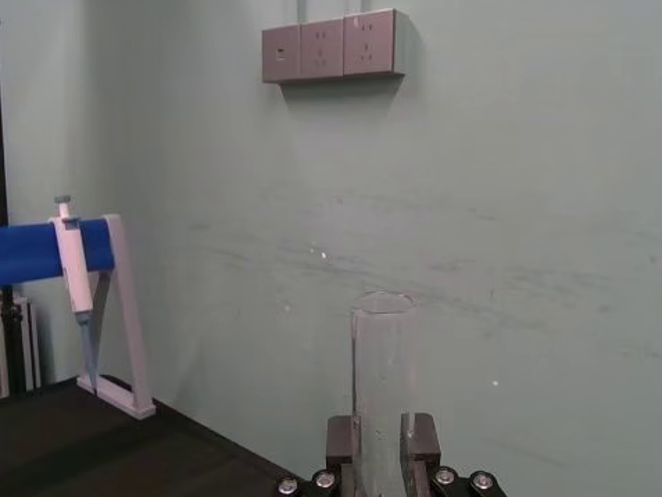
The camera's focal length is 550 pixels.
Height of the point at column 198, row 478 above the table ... 0 mm
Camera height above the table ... 386 mm
